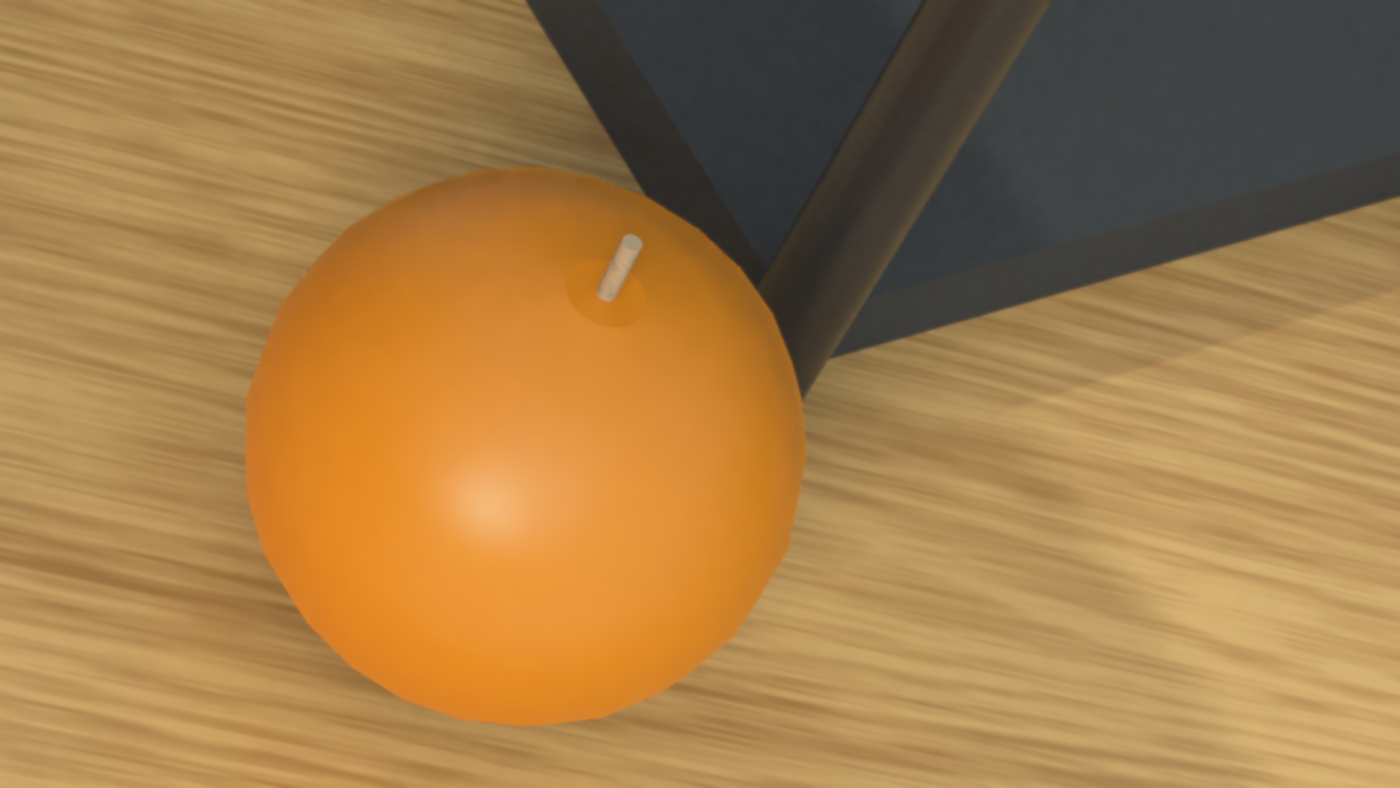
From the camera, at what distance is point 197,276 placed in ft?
1.54

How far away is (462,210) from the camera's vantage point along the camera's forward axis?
0.41m

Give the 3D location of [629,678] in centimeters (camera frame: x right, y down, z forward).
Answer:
(-0.9, 3.6, 41.0)

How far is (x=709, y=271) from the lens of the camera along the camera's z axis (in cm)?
41.5

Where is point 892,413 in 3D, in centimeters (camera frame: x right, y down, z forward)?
(2.9, 0.3, 49.8)

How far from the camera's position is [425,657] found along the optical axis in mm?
404

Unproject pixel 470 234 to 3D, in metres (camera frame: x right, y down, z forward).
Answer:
(-0.028, -0.020, 0.405)

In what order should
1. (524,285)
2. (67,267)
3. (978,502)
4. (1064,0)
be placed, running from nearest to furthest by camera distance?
(524,285), (67,267), (978,502), (1064,0)

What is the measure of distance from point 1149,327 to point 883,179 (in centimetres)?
9.6

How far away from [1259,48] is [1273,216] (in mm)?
30

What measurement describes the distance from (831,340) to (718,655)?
0.162ft

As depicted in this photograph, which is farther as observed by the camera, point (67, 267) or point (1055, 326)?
point (1055, 326)

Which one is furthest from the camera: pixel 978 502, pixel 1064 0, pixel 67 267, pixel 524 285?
pixel 1064 0

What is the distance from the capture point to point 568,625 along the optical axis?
0.40 metres

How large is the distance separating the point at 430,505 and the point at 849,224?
0.291ft

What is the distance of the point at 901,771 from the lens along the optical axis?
0.46 metres

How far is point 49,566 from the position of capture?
43.2 centimetres

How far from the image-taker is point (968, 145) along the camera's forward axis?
20.24 inches

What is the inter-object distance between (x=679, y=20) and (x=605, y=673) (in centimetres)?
13.7

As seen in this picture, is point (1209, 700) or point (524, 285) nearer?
point (524, 285)

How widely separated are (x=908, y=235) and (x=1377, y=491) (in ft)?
0.29

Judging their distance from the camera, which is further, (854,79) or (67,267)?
(854,79)

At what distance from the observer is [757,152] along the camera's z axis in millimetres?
498
